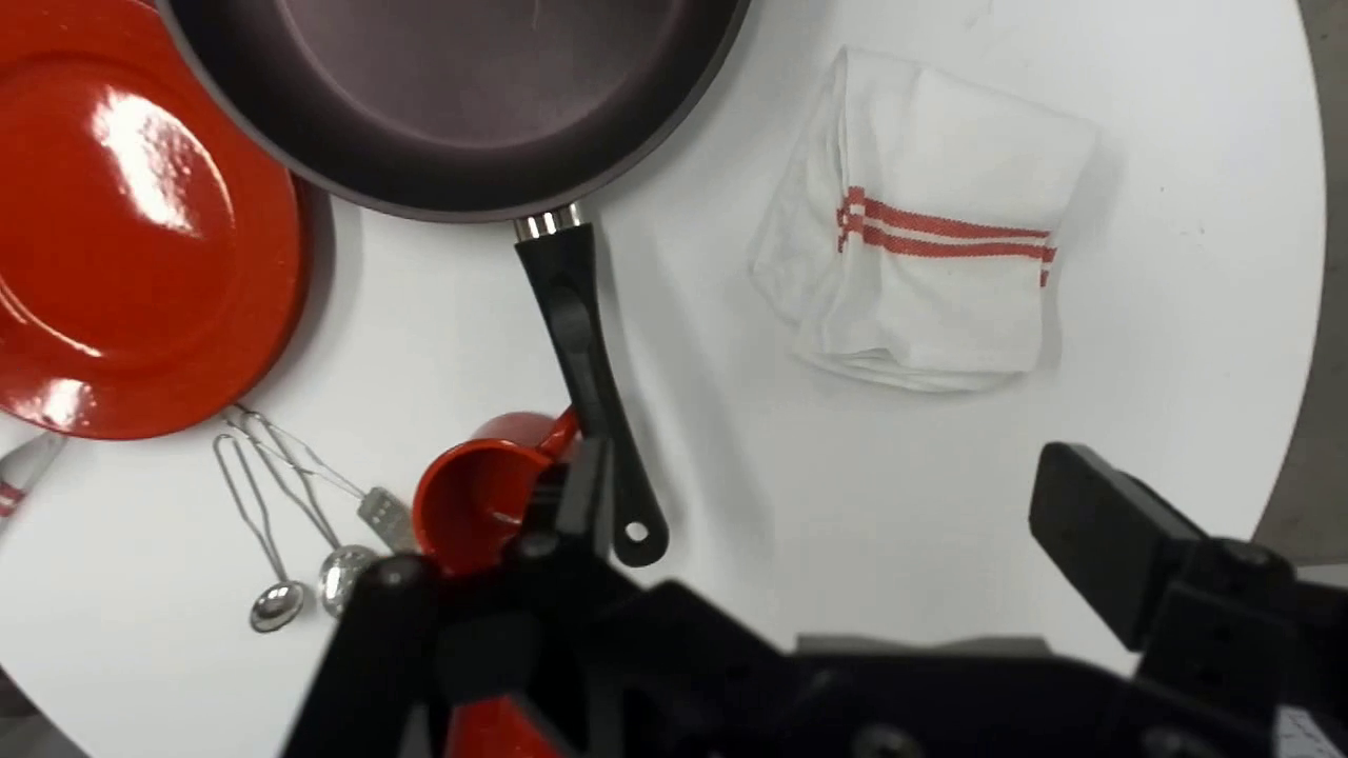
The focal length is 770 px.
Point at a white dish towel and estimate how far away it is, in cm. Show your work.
Pixel: (900, 259)
Opposite edges: (874, 380), (956, 78)
Span in pixels = sqrt((956 - 874)^2 + (380 - 78)^2) = 313 px
Physical span: about 17.0 cm
Depth = focal length * physical span / span in pixels = 770 * 17.0 / 313 = 41.8 cm
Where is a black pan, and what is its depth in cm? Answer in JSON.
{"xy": [456, 108], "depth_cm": 44.1}
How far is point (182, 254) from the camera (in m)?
0.46
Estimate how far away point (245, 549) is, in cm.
51.2
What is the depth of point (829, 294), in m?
0.44
